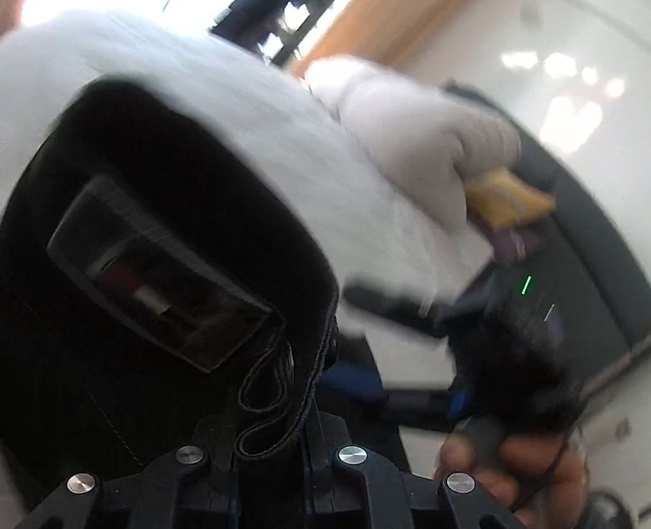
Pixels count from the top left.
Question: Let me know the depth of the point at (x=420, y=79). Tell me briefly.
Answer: Estimated at 265.5 cm.

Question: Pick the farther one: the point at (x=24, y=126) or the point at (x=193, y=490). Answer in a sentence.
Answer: I'd go with the point at (x=24, y=126).

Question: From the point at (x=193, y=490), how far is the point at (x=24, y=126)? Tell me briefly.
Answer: About 41.0 cm, straight-line.

